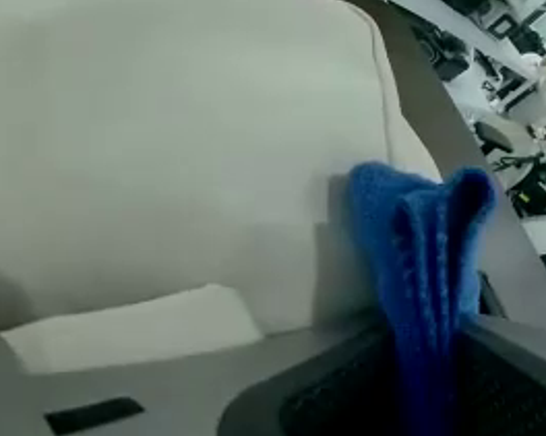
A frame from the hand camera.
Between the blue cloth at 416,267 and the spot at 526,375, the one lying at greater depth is the blue cloth at 416,267.
